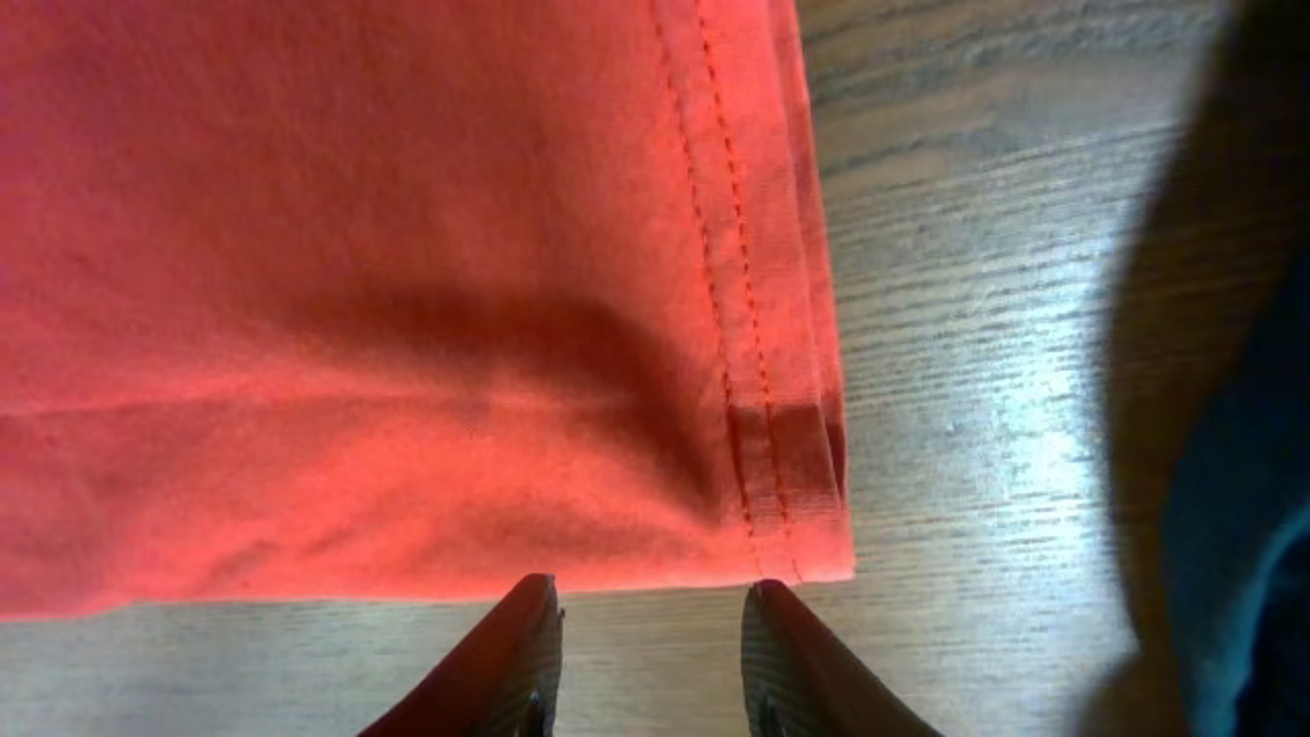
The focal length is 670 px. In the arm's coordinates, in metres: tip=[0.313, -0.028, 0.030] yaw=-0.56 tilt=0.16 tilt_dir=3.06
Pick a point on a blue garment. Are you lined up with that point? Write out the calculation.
Blue garment: at (1239, 500)
Spot straight below the gripper: (677, 456)
Offset right in the image ≈ 0.084 m
Offset up in the image ≈ 0.013 m (as if seen from straight overhead; perspective puts the point's pixel below the landing spot)
Image right, in the arm's axes = (cos(yaw), sin(yaw)) = (cos(-0.56), sin(-0.56)) = (0.847, -0.531)
Image up, in the arm's axes = (-sin(yaw), cos(yaw)) = (0.531, 0.847)
Move = offset right × image right + offset up × image up = 0.084 × (0.847, -0.531) + 0.013 × (0.531, 0.847) = (0.078, -0.034) m
New position = tip + move = (0.313, -0.028) + (0.078, -0.034) = (0.391, -0.062) m
Length of the move = √(0.078² + (-0.034)²) = 0.085 m
Lined up (within 0.02 m)? 0.085 ≥ 0.02, so no
